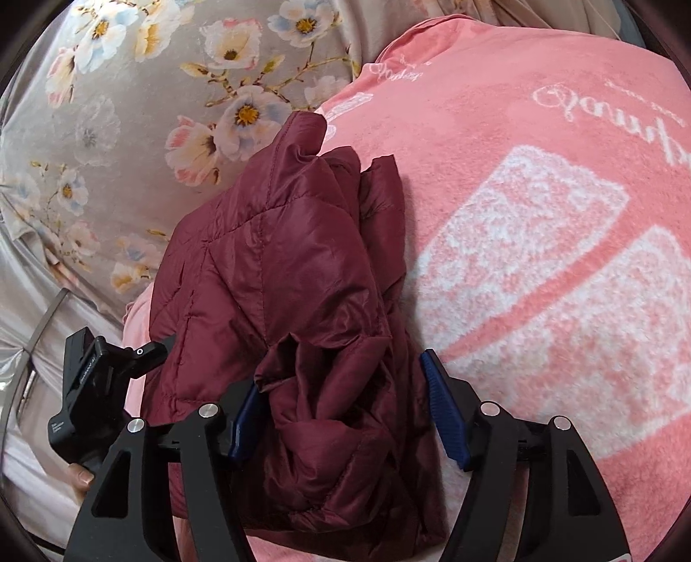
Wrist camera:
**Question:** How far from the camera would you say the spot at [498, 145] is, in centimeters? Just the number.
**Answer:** 14.8

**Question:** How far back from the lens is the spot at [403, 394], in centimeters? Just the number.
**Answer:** 9.8

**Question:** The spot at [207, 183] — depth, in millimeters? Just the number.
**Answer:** 652

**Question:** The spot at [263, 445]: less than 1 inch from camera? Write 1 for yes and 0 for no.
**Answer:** 0

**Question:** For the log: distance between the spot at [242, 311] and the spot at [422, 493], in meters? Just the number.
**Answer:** 0.115

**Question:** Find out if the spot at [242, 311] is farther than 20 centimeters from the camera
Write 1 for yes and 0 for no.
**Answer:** 0

